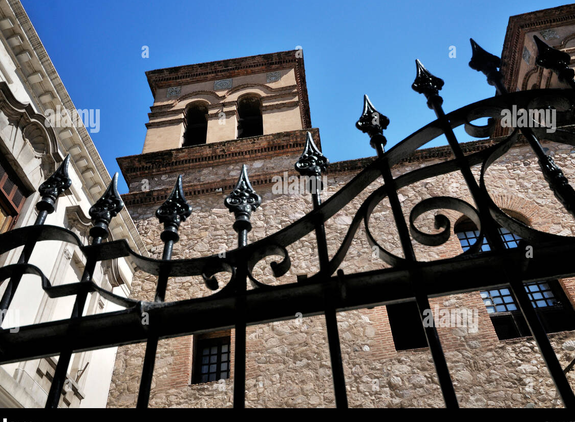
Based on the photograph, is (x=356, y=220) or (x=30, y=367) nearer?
(x=356, y=220)

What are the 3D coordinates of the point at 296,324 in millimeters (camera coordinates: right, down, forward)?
(149, 1813, 7499)

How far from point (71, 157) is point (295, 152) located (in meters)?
5.34

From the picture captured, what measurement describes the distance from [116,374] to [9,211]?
296 centimetres

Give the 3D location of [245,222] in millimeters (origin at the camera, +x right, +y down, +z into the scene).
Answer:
(-196, 55, 2193)

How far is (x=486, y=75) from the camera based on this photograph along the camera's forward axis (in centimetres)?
283

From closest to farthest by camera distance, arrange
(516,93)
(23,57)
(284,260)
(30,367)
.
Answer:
(284,260)
(516,93)
(30,367)
(23,57)

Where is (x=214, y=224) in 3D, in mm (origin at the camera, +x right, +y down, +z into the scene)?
(-1485, 271, 9605)

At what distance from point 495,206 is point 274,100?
1313 centimetres

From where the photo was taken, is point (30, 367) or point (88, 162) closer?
point (30, 367)

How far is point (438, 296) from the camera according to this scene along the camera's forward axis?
182cm

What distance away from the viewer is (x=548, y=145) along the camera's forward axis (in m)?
9.98

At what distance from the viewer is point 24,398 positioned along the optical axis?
5496mm

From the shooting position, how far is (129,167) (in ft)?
39.2

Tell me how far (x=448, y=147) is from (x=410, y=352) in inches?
196

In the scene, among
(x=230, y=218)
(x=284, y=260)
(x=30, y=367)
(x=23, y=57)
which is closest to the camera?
(x=284, y=260)

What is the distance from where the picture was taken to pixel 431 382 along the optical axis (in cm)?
643

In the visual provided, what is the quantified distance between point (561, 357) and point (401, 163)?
500cm

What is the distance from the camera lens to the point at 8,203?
644 cm

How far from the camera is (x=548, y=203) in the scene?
8.56 metres

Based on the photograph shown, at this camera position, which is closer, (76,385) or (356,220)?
(356,220)

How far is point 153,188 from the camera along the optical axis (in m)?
11.3

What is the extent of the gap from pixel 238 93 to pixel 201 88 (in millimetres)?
1393
